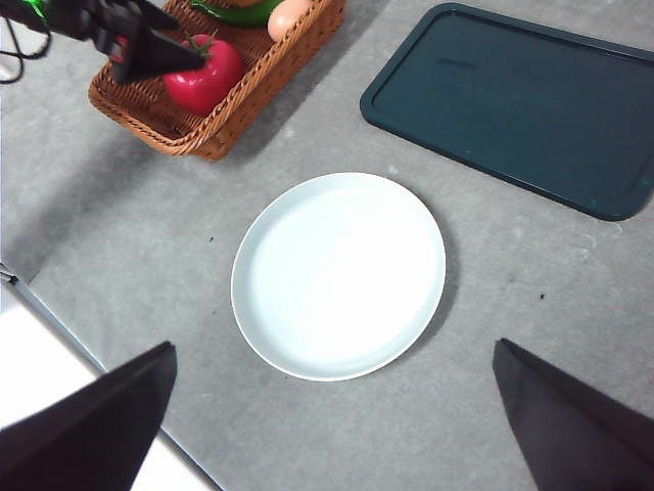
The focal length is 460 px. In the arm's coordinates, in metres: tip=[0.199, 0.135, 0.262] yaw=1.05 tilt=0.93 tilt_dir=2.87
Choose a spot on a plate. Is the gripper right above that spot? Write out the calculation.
Plate: pixel (337, 274)
Where the gripper would land: (441, 452)
Error right in the image: about -0.071 m
Error up in the image: about 0.139 m
Image right, in the arm's axes = (cos(yaw), sin(yaw)) = (cos(1.05), sin(1.05)) = (0.498, 0.867)
Image up, in the arm's axes = (-sin(yaw), cos(yaw)) = (-0.867, 0.498)
Move = error right * image right + error up * image up = -0.071 * (0.498, 0.867) + 0.139 * (-0.867, 0.498) = (-0.156, 0.008) m
Target = tip + move = (0.199, 0.135) + (-0.156, 0.008) = (0.043, 0.143) m
Length of the move = sqrt((-0.156)^2 + 0.008^2) = 0.156 m
Lined up (within 0.02 m)? 0.156 >= 0.02, so no
